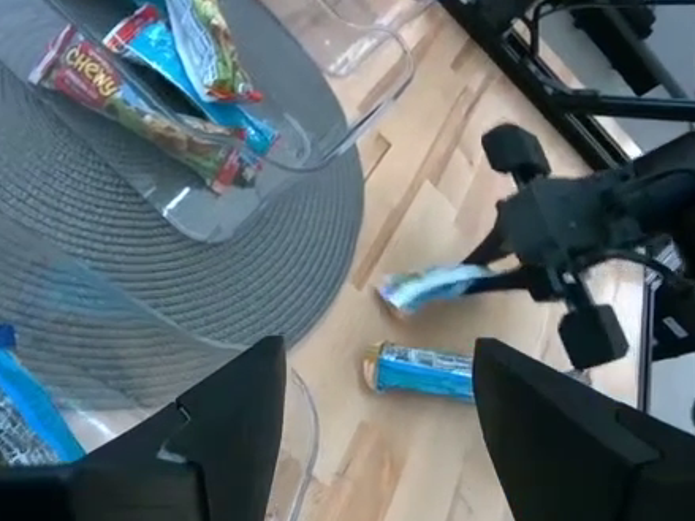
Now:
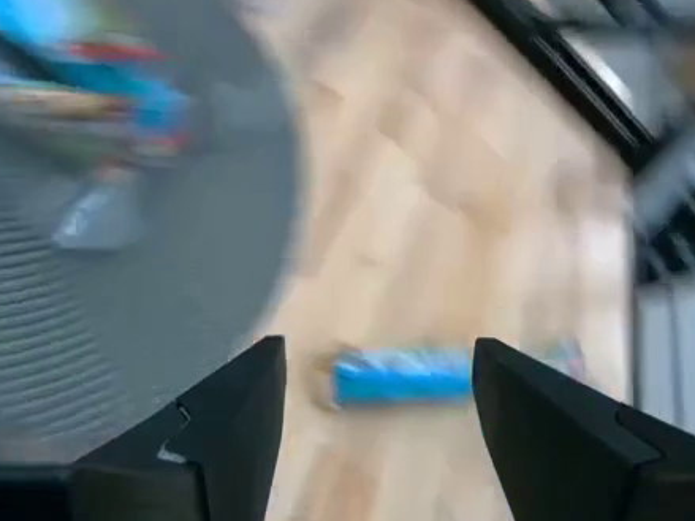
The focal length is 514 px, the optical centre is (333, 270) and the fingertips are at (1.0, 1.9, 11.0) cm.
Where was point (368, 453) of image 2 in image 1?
[400, 432]
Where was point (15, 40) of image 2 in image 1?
[173, 81]
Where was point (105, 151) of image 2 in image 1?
[215, 168]
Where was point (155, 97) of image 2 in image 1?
[255, 130]
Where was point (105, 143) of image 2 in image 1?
[215, 162]
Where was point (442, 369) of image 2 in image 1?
[464, 370]
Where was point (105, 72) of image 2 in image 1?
[224, 109]
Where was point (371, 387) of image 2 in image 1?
[407, 378]
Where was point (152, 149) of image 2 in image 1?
[249, 171]
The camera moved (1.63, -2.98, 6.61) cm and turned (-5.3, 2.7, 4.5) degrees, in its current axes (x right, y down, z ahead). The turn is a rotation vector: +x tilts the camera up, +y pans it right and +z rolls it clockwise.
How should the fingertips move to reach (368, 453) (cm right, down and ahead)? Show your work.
Same point in image 1: (400, 432)
Lens distortion: small
Without the rotation = (400, 432) rotated by (5.3, -2.7, -4.5) degrees = (384, 376)
Parallax in y = 376 - 453 = -77 px
Pixels from centre = 376 - 270 = 106 px
Depth = (focal length * move down - pixels from centre * move ahead) / parallax = (514 * (-2.98) - 106 * 6.61) / (-77) = (-1531.72 - 700.66) / (-77) = -2232.38 / (-77) = 29.0 cm
Right of the camera = (x - centre x) * depth / focal length = (368 - 333) * 29.0 / 514 = 2.0 cm
Down from the camera = (y - centre y) * depth / focal length = (453 - 270) * 29.0 / 514 = 10.3 cm
From the fingertips = (right, down, depth) - fingertips = (2.0, 10.3, 29.0) - (1.0, 1.9, 11.0) = (1.0, 8.4, 18.0) cm
Between the fingers? no
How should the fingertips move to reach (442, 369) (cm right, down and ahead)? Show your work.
Same point in image 1: (464, 370)
Lens distortion: small
Without the rotation = (464, 370) rotated by (5.3, -2.7, -4.5) degrees = (442, 311)
Parallax in y = 311 - 369 = -58 px
Pixels from centre = 311 - 270 = 41 px
Depth = (focal length * move down - pixels from centre * move ahead) / parallax = (514 * (-2.98) - 41 * 6.61) / (-58) = (-1531.72 - 271.01) / (-58) = -1802.73 / (-58) = 31.1 cm
Right of the camera = (x - centre x) * depth / focal length = (442 - 333) * 31.1 / 514 = 6.6 cm
Down from the camera = (y - centre y) * depth / focal length = (369 - 270) * 31.1 / 514 = 6.0 cm
From the fingertips = (right, down, depth) - fingertips = (6.6, 6.0, 31.1) - (1.0, 1.9, 11.0) = (5.6, 4.1, 20.1) cm
Between the fingers? no
